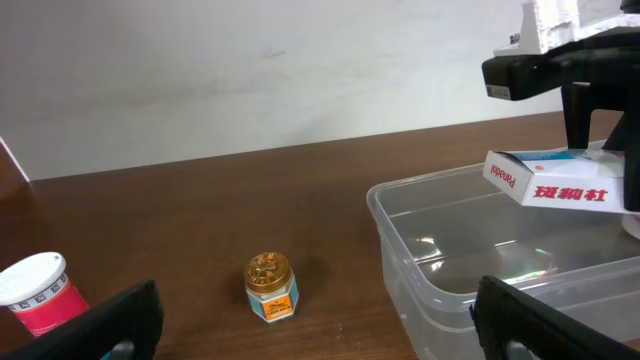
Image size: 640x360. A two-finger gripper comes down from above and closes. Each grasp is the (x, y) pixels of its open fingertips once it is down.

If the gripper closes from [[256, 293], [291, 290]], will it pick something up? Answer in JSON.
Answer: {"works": false, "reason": "too_narrow"}

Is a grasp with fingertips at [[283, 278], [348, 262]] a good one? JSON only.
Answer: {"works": false, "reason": "finger_hits_object"}

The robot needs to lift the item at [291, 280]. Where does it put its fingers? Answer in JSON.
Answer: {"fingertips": [[238, 304], [306, 281]]}

